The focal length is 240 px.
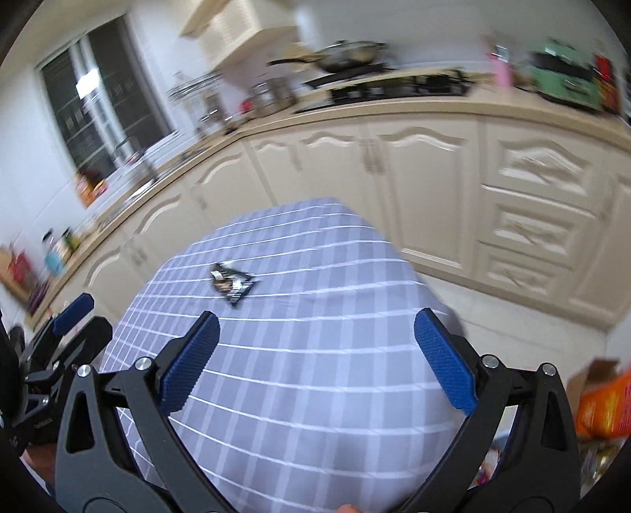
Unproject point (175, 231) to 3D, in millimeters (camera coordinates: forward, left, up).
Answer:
(1142, 758, 65)

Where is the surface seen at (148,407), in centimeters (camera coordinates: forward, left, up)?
(4.5, 4.9, -4.7)

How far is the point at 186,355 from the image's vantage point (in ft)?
0.252

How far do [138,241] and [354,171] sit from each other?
1103 millimetres

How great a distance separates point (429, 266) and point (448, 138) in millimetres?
597

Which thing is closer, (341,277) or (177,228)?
(341,277)

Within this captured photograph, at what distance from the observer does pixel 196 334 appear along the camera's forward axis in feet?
0.290

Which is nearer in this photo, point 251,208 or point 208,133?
point 251,208

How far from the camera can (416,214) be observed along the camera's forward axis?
2.868 feet

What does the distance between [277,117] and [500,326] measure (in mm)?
1431

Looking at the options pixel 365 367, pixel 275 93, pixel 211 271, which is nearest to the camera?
pixel 365 367

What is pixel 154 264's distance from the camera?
3.559 ft

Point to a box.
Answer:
[603,402]

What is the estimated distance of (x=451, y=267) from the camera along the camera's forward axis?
91.2cm

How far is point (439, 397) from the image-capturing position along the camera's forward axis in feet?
0.489

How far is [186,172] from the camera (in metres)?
1.116

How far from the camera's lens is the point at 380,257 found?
29.0 centimetres

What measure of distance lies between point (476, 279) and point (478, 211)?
0.337 m
